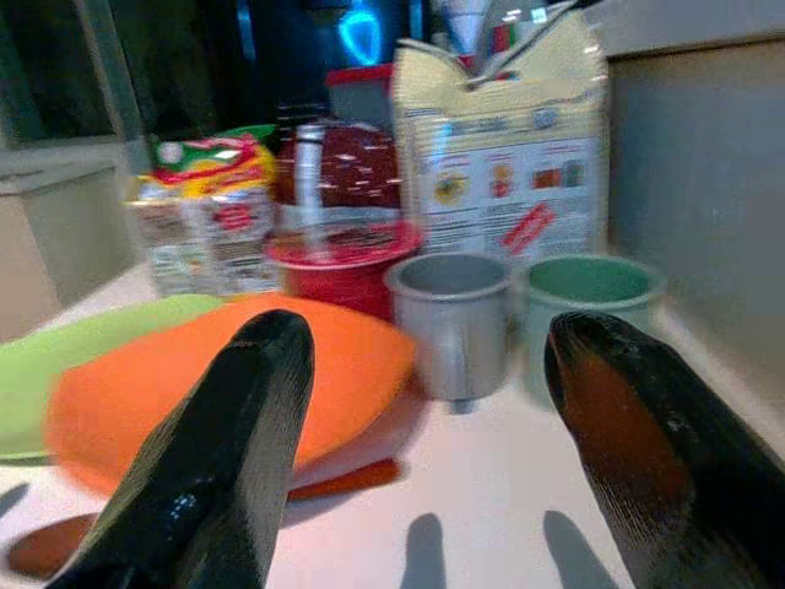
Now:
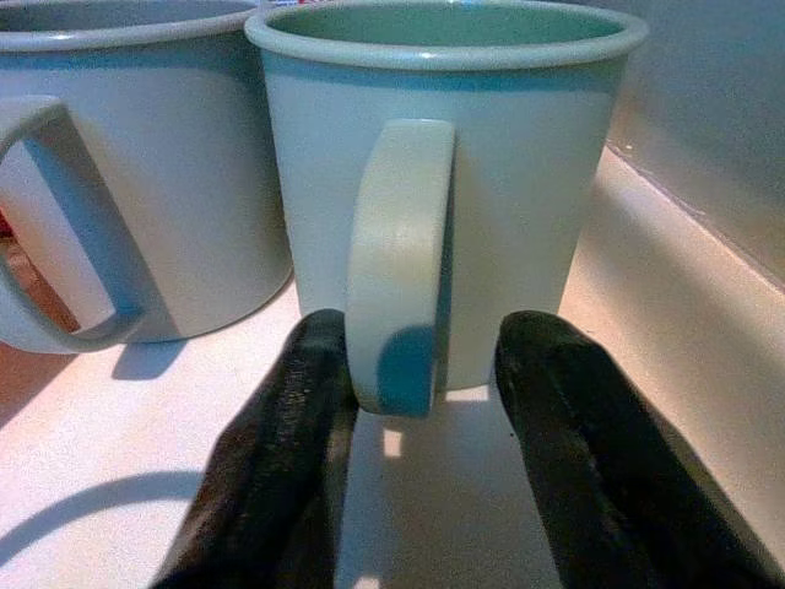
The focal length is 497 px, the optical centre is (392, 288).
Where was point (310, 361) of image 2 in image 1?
on the gripper
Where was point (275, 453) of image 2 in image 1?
on the gripper
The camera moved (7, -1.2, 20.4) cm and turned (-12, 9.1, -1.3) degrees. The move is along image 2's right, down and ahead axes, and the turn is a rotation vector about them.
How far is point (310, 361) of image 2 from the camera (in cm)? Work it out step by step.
In image 1: it moves with the camera, so can't triangulate
Depth ≈ 7.7 cm
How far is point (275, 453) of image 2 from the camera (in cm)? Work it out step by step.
In image 1: it moves with the camera, so can't triangulate
Depth ≈ 6.2 cm
